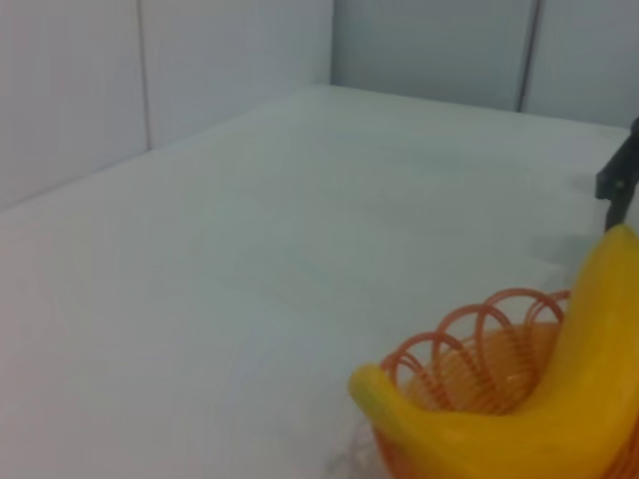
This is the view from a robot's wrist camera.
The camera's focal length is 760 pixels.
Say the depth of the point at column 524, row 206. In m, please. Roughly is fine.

The camera is separated from the point at column 524, row 206 by 0.59m.

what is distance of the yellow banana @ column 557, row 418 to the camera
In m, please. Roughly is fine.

The yellow banana @ column 557, row 418 sits 0.28m from the camera.

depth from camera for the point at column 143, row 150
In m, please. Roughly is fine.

The z-distance from the camera to the point at column 143, row 150 is 0.67m.

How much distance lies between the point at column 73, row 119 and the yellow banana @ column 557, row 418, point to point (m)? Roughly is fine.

The point at column 73, row 119 and the yellow banana @ column 557, row 418 sit about 0.43m from each other.

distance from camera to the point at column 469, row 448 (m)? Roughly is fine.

The range from the camera to the point at column 469, row 448 is 0.26m.

